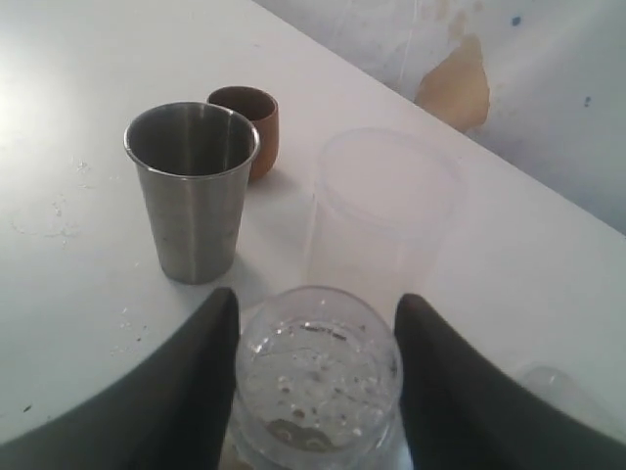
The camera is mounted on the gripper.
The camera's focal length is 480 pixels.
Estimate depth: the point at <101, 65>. 23.5 inches.
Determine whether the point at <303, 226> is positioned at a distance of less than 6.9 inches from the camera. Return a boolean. False
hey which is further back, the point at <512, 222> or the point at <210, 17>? The point at <210, 17>.
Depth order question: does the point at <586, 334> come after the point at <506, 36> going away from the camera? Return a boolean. False
